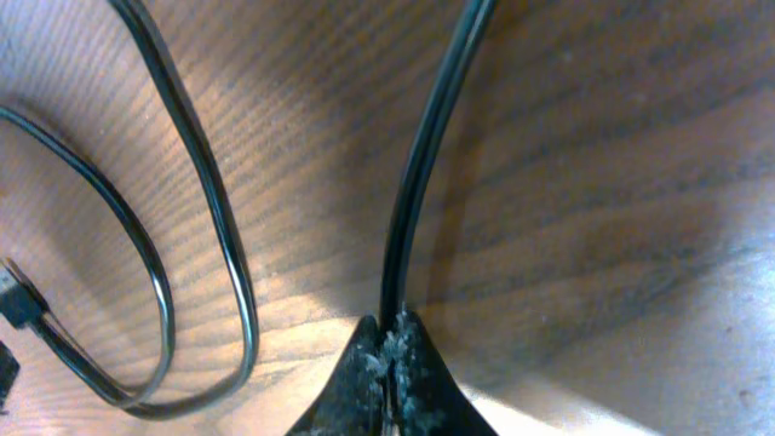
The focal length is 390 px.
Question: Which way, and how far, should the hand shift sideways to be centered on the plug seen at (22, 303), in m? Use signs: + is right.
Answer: -0.192

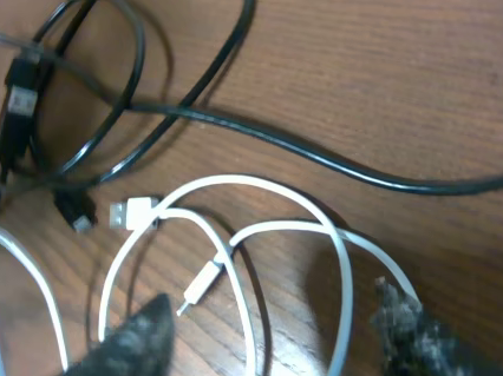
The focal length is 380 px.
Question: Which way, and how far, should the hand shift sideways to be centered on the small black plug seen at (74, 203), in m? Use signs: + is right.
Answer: -0.097

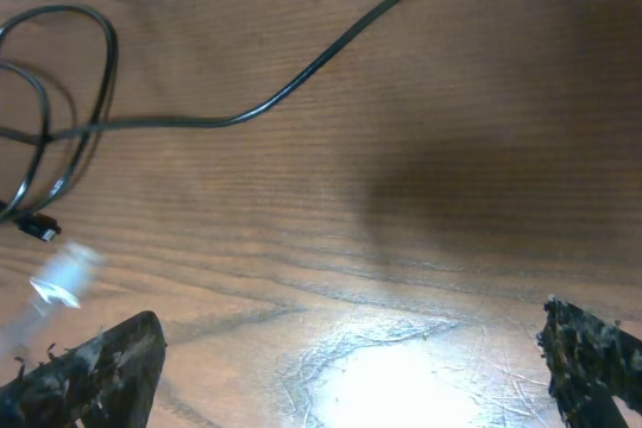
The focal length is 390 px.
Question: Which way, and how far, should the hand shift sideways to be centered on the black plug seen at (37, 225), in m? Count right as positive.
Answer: -0.202

